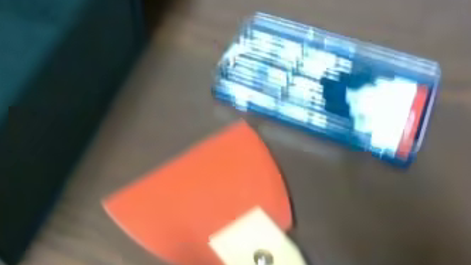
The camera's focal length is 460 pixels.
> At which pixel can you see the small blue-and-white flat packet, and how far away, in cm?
<325, 85>, 29.6 cm
